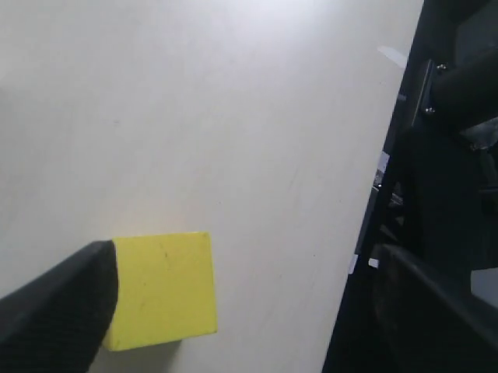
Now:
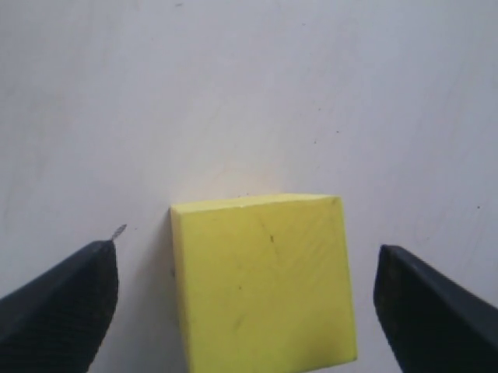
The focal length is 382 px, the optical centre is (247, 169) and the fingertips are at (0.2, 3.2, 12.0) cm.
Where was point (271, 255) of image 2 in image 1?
[165, 265]
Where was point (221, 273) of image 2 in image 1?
[134, 274]
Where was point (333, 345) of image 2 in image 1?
[202, 321]
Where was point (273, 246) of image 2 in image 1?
[167, 259]
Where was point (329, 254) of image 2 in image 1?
[201, 265]
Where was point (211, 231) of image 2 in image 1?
[129, 248]
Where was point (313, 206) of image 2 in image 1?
[192, 237]
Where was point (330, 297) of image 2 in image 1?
[200, 291]
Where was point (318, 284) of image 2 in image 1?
[193, 283]
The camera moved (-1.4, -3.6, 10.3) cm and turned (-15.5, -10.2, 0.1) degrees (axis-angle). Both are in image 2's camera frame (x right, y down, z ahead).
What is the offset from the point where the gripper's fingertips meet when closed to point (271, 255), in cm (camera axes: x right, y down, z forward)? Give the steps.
Same point in image 1: (165, 265)
Lens distortion: small
With the camera's turn undone = (165, 265) rotated by (15.5, 10.2, -0.1) degrees = (236, 159)
Shift in y = 159 - 255 = -96 px
Pixels from centre = 159 - 169 = -10 px
Depth = (focal length × move down - pixels from centre × move ahead) / shift = (382 × (-3.6) - (-10) × 10.3) / (-96) = (-1375.2 - (-103)) / (-96) = -1272.2 / (-96) = 13.3 cm
Right of the camera = (x - centre x) × depth / focal length = (271 - 247) × 13.3 / 382 = 0.8 cm
Down from the camera = (y - centre y) × depth / focal length = (255 - 169) × 13.3 / 382 = 3.0 cm
Offset = (right, down, depth) - fingertips = (0.8, 3.0, 13.3) - (0.2, 3.2, 12.0) = (0.6, -0.2, 1.3) cm
Between the fingers? maybe
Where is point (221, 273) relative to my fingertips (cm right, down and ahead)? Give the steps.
Same point in image 1: (134, 274)
Lens distortion: small
With the camera's turn undone = (134, 274) rotated by (15.5, 10.2, -0.1) degrees = (208, 166)
Shift in y = 166 - 273 = -107 px
Pixels from centre = 166 - 169 = -3 px
Depth = (focal length × move down - pixels from centre × move ahead) / shift = (382 × (-3.6) - (-3) × 10.3) / (-107) = (-1375.2 - (-30.9)) / (-107) = -1344.3 / (-107) = 12.6 cm
Right of the camera = (x - centre x) × depth / focal length = (221 - 247) × 12.6 / 382 = -0.9 cm
Down from the camera = (y - centre y) × depth / focal length = (273 - 169) × 12.6 / 382 = 3.4 cm
Offset = (right, down, depth) - fingertips = (-0.9, 3.4, 12.6) - (0.2, 3.2, 12.0) = (-1.1, 0.2, 0.6) cm
Between the fingers? maybe
